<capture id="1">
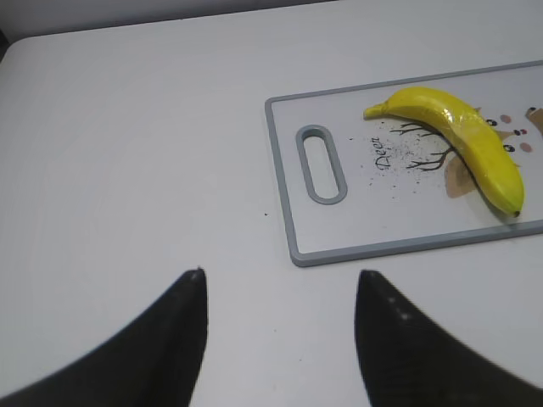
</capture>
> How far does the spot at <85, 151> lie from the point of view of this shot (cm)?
47.9 cm
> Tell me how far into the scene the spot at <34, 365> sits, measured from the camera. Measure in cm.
33.7 cm
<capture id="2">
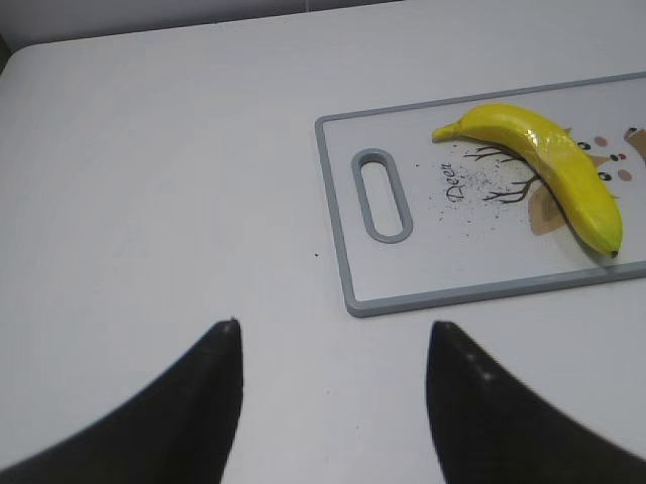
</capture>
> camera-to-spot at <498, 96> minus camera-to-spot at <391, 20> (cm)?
-10.4 cm
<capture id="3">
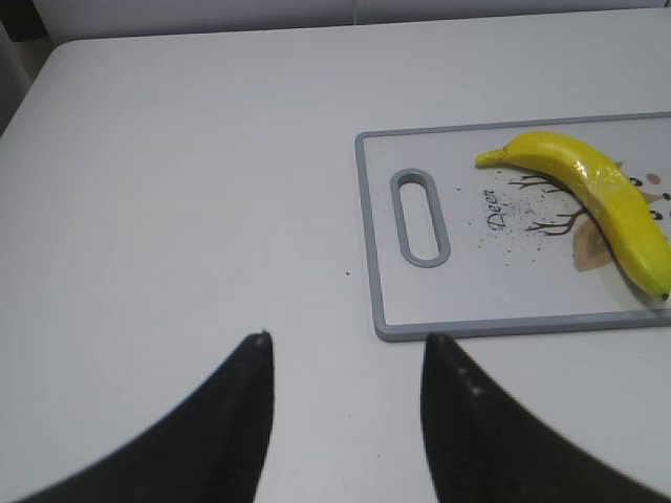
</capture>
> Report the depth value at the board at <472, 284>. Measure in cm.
39.5 cm
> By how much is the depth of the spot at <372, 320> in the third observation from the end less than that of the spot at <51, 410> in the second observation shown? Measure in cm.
24.5 cm
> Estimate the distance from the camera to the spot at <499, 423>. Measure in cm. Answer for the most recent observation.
8.0 cm
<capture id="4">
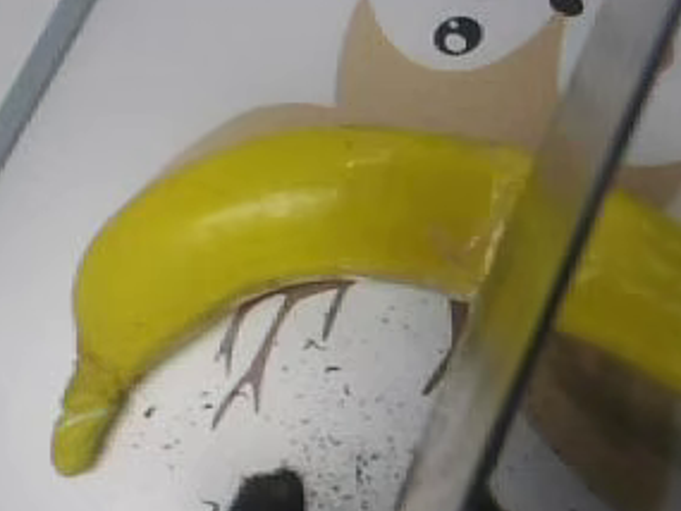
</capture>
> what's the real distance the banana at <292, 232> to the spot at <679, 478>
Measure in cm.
10.4 cm
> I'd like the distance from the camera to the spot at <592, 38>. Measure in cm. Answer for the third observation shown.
60.4 cm
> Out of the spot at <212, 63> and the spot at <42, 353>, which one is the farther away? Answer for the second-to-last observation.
the spot at <212, 63>
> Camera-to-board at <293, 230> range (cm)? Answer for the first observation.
39.3 cm
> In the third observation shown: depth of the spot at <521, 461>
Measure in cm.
7.0 cm
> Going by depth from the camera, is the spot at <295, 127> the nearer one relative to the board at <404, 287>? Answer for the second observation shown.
no
